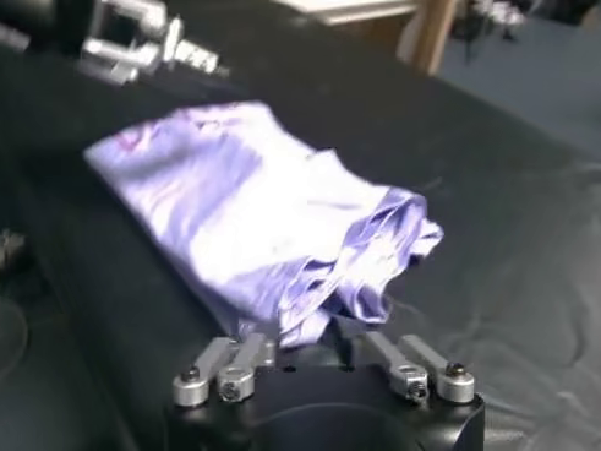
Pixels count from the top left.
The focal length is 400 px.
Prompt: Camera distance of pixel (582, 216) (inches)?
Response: About 16.7 inches from the camera.

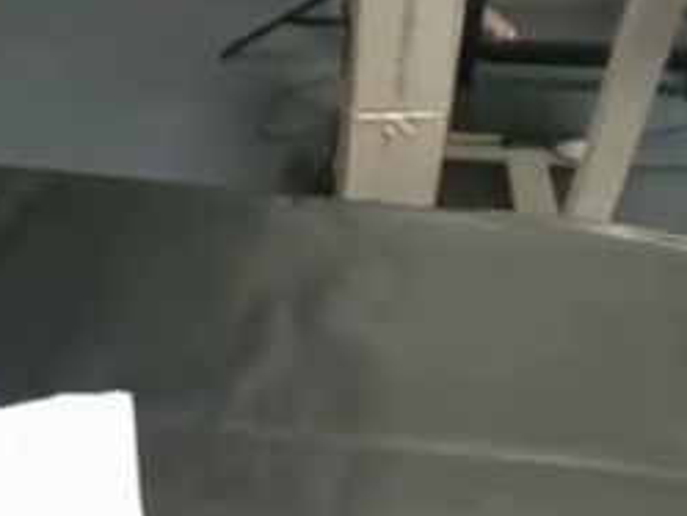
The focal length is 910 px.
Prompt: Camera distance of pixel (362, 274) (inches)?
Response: About 13.9 inches from the camera.

